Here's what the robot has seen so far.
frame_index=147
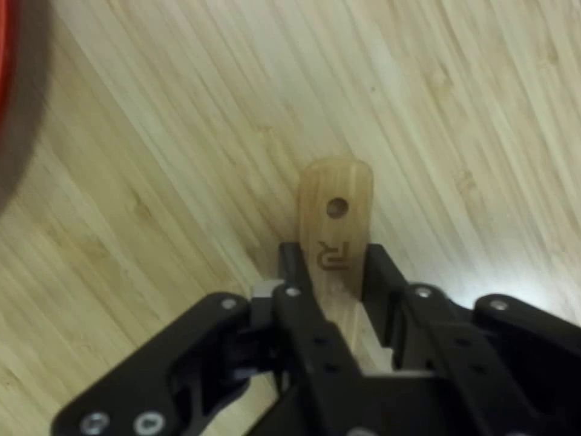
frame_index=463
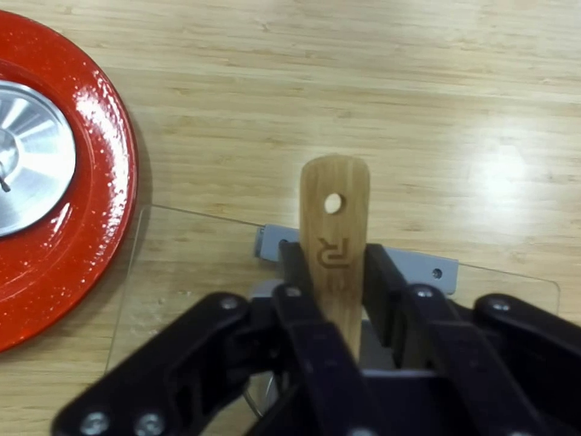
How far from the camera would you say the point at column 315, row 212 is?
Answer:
I'd say 15.7 centimetres.
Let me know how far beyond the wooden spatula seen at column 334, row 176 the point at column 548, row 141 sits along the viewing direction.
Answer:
The gap is 25.1 centimetres.
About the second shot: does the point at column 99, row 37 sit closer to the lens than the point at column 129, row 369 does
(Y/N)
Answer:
N
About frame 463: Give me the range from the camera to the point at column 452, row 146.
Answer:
38.9 centimetres.
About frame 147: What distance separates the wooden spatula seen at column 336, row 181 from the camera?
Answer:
The wooden spatula seen at column 336, row 181 sits about 15.7 centimetres away.
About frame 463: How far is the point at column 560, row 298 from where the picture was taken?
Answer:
38.1 centimetres from the camera.
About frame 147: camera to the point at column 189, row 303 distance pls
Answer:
Looks like 18.2 centimetres.
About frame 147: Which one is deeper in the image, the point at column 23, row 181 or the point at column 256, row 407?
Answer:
The point at column 256, row 407 lies farther out.
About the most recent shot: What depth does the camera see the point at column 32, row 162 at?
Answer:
The camera is 30.6 centimetres from the point at column 32, row 162.
